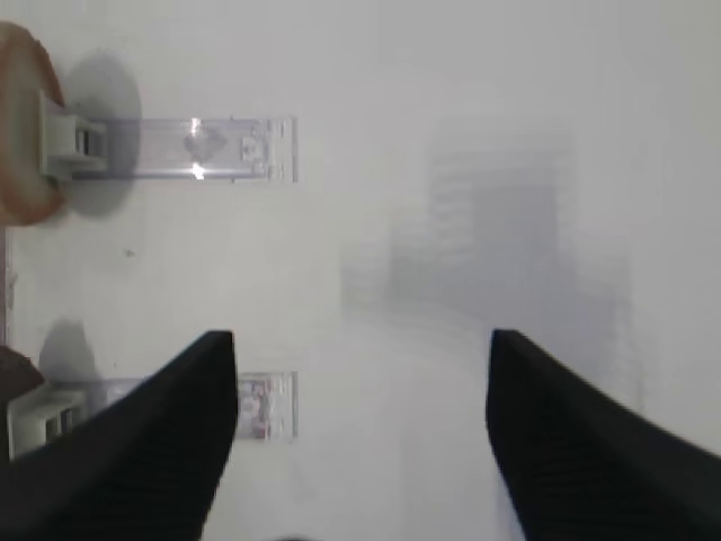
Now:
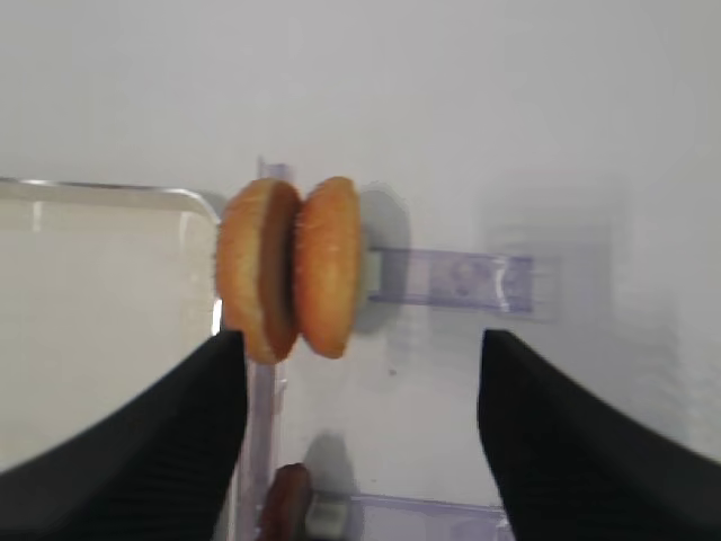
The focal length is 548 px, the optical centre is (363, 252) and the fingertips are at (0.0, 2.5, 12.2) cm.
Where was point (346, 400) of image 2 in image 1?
[82, 286]
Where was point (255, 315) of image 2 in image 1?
out of view
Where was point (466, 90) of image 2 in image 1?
out of view
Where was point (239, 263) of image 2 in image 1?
out of view
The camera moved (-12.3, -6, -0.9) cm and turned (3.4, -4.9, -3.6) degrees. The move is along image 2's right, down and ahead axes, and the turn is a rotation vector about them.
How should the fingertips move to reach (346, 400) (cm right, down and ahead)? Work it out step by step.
Match in image 1: (82, 286)
Lens distortion: small
With the camera's turn undone = (82, 286) rotated by (-3.4, 4.9, 3.6) degrees = (135, 301)
Parallax in x = 135 - 346 = -211 px
Pixels from centre = 135 - 363 = -228 px
Depth = (focal length * move right - pixels from centre * move ahead) / parallax = (548 * (-12.3) - (-228) * (-0.9)) / (-211) = (-6740.4 - 205.2) / (-211) = -6945.6 / (-211) = 32.9 cm
Right of the camera = (x - centre x) * depth / focal length = (346 - 363) * 32.9 / 548 = -1.0 cm
Down from the camera = (y - centre y) * depth / focal length = (400 - 252) * 32.9 / 548 = 8.9 cm
From the fingertips = (right, down, depth) - fingertips = (-1.0, 8.9, 32.9) - (0.0, 2.5, 12.2) = (-1.0, 6.4, 20.7) cm
Would the fingertips close on that exact spot? no
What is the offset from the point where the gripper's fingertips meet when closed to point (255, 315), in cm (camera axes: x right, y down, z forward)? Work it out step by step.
Match in image 1: out of view, so can't triangulate
Depth by eye ~ 23.4 cm
Right of the camera = (x - centre x) * depth / focal length = (255 - 363) * 23.4 / 548 = -4.6 cm
Down from the camera = (y - centre y) * depth / focal length = (315 - 252) * 23.4 / 548 = 2.7 cm
From the fingertips = (right, down, depth) - fingertips = (-4.6, 2.7, 23.4) - (0.0, 2.5, 12.2) = (-4.6, 0.2, 11.2) cm
Would the fingertips close on that exact spot? no
